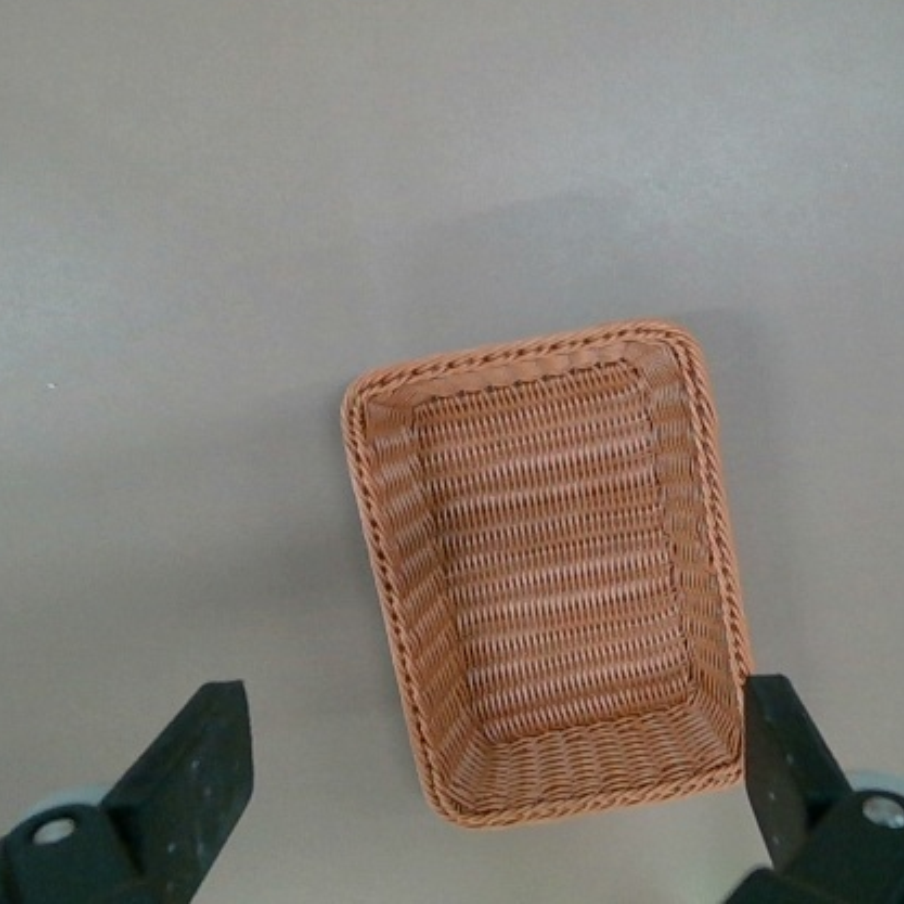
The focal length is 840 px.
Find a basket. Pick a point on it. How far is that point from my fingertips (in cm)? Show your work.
Where the fingertips would meet: at (498, 692), depth ≈ 16.4 cm
Basket: at (536, 480), depth ≈ 62.1 cm
Ahead = object depth − fingertip depth = 62.1 − 16.4 = 45.7 cm
Right of the fingertips ≈ -0.2 cm
Down from the fingertips ≈ 0.9 cm
Distance = √(ahead² + right² + down²) = √(45.7² + (-0.2)² + 0.9²) = 45.7 cm
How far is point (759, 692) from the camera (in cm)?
14.0
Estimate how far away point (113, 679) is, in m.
0.66
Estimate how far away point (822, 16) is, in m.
0.58
